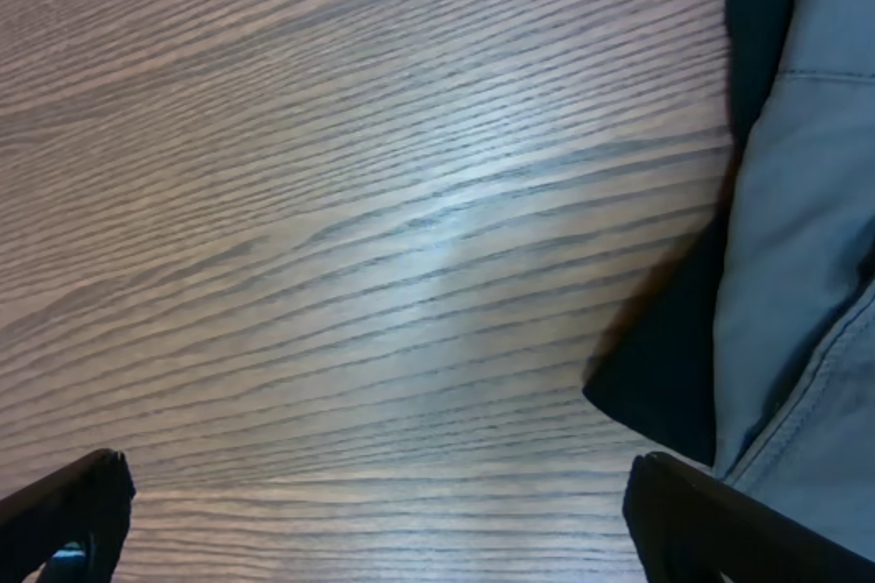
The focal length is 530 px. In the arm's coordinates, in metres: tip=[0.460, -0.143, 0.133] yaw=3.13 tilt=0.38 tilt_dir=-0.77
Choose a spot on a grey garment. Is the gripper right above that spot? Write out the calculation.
Grey garment: pixel (821, 188)
Going straight down, the gripper lands at: (470, 313)
Gap right in the image ≈ 0.107 m
Gap up in the image ≈ 0.053 m
Image right, in the arm's axes = (cos(yaw), sin(yaw)) = (cos(3.13), sin(3.13)) = (-1.000, 0.012)
Image up, in the arm's axes = (-sin(yaw), cos(yaw)) = (-0.012, -1.000)
Move = gap right × image right + gap up × image up = 0.107 × (-1.000, 0.012) + 0.053 × (-0.012, -1.000) = (-0.108, -0.052) m
Goal = tip + move = (0.460, -0.143) + (-0.108, -0.052) = (0.352, -0.195) m
Distance to move = √((-0.108)² + (-0.052)²) = 0.120 m
Lined up (within 0.02 m)? 0.120 ≥ 0.02, so no
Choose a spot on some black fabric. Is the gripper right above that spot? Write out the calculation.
Black fabric: pixel (650, 383)
Going straight down, the gripper lands at: (470, 313)
Gap right in the image ≈ 0.070 m
Gap up in the image ≈ -0.020 m
Image right, in the arm's axes = (cos(yaw), sin(yaw)) = (cos(3.13), sin(3.13)) = (-1.000, 0.012)
Image up, in the arm's axes = (-sin(yaw), cos(yaw)) = (-0.012, -1.000)
Move = gap right × image right + gap up × image up = 0.070 × (-1.000, 0.012) + (-0.020) × (-0.012, -1.000) = (-0.070, 0.021) m
Goal = tip + move = (0.460, -0.143) + (-0.070, 0.021) = (0.390, -0.122) m
Distance to move = √((-0.070)² + 0.021²) = 0.073 m
Lined up (within 0.02 m)? 0.073 ≥ 0.02, so no
